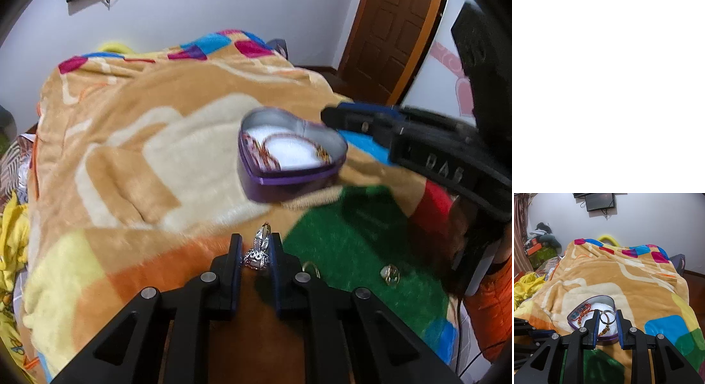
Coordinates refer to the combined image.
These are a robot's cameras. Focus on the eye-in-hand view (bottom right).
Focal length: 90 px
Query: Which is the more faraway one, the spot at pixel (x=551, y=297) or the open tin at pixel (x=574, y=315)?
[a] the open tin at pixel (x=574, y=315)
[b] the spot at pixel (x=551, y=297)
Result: b
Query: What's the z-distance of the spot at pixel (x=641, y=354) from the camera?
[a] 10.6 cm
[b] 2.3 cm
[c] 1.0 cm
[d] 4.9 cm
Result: d
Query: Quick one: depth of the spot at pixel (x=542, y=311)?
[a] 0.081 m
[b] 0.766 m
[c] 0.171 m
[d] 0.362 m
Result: c
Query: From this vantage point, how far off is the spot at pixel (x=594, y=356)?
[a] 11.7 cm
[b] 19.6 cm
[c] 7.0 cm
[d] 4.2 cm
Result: a
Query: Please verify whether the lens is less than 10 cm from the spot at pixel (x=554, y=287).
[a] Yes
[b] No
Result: b
